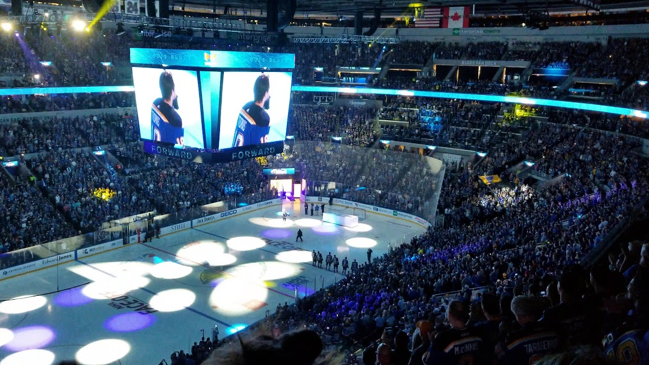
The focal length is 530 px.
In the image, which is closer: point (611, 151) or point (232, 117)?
point (232, 117)

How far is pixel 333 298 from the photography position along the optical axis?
55.6 ft

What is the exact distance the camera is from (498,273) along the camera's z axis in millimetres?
14889

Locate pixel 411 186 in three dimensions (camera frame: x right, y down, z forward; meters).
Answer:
(5.33, 0.27, 32.80)

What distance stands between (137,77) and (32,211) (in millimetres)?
8832

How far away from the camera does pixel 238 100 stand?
21601 mm

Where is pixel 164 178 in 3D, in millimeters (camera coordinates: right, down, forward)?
(-9615, -231, 31878)

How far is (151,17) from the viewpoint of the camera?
21155mm

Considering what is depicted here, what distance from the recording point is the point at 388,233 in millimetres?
29586

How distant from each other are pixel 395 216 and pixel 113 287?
17.7 metres

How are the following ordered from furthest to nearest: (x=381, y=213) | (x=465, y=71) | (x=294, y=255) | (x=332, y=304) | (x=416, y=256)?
1. (x=465, y=71)
2. (x=381, y=213)
3. (x=294, y=255)
4. (x=416, y=256)
5. (x=332, y=304)

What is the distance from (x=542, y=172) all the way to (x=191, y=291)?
19.7 meters

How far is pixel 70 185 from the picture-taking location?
27.9 m

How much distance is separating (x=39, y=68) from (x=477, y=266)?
98.3ft

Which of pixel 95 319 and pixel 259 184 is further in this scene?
pixel 259 184

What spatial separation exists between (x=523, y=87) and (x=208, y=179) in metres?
21.6

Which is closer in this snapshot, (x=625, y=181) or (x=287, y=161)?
(x=625, y=181)

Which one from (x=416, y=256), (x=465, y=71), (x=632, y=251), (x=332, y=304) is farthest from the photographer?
(x=465, y=71)

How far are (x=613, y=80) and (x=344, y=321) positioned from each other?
2729cm

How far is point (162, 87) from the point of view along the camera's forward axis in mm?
21339

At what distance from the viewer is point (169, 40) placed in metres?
23.2

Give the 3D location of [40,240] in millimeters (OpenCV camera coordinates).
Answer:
(-12702, 2598, 23722)

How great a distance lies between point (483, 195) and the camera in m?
29.3
